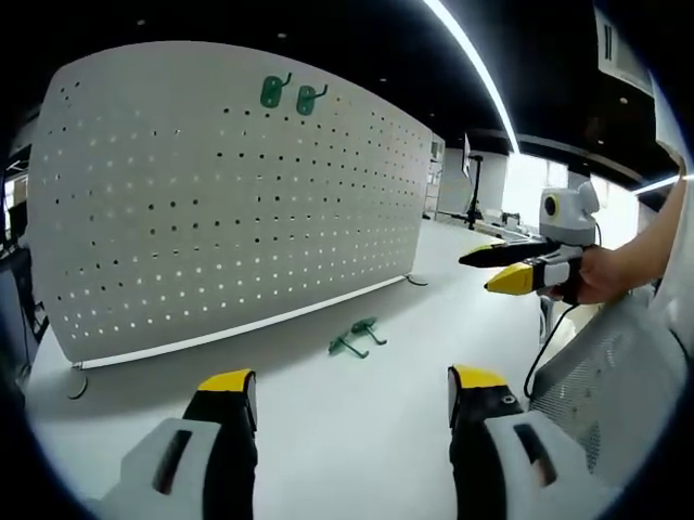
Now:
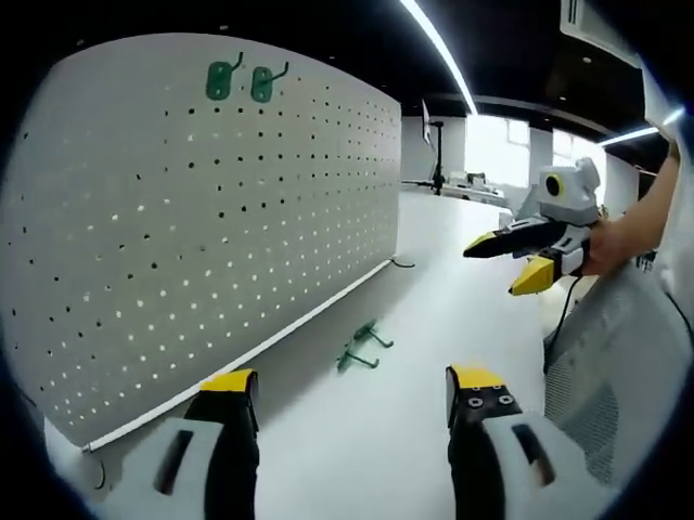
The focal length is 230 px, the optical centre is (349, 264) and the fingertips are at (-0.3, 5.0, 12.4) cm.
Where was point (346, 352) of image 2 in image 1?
[340, 339]
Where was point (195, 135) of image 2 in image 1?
[247, 133]
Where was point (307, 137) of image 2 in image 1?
[339, 149]
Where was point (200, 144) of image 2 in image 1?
[249, 140]
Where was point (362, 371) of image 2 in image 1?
[352, 358]
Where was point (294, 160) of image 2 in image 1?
[325, 167]
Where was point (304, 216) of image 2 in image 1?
[327, 216]
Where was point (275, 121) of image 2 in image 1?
[314, 132]
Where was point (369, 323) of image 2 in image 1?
[368, 319]
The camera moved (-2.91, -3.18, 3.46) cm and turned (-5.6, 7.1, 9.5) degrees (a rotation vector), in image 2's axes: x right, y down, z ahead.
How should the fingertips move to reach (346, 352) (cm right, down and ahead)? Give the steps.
Same point in image 1: (340, 339)
Lens distortion: small
With the camera's turn undone = (340, 339) rotated by (5.6, -7.1, -9.5) degrees = (322, 318)
Parallax in y = 318 − 352 = -34 px
Pixels from centre = 318 − 264 = 54 px
Depth = (focal length × move down − pixels from centre × move ahead) / parallax = (230 × (-3.18) − 54 × 3.46) / (-34) = (-731.4 − 186.84) / (-34) = -918.24 / (-34) = 27.0 cm
Right of the camera ≈ -0.4 cm
Down from the camera ≈ 10.9 cm
Offset = (right, down, depth) − fingertips = (-0.4, 10.9, 27.0) − (-0.3, 5.0, 12.4) = (-0.1, 5.9, 14.6) cm
Between the fingers? no
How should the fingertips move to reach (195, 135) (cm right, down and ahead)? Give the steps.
Same point in image 1: (247, 133)
Lens distortion: too large to triangulate
Depth by eye ≈ 14.4 cm
Right of the camera ≈ -13.5 cm
Down from the camera ≈ -11.3 cm
Offset = (right, down, depth) − fingertips = (-13.5, -11.3, 14.4) − (-0.3, 5.0, 12.4) = (-13.2, -16.3, 2.0) cm
Between the fingers? no
